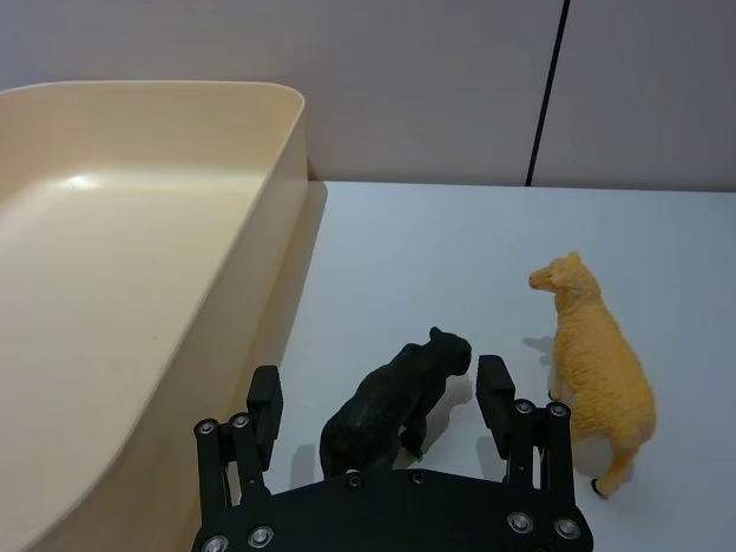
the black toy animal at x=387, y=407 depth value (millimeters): 173
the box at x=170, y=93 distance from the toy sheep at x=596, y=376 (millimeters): 354
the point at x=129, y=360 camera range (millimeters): 261
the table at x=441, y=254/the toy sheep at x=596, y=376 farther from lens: table
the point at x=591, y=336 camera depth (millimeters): 190
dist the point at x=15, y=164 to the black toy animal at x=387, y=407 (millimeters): 369
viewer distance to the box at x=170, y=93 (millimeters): 361
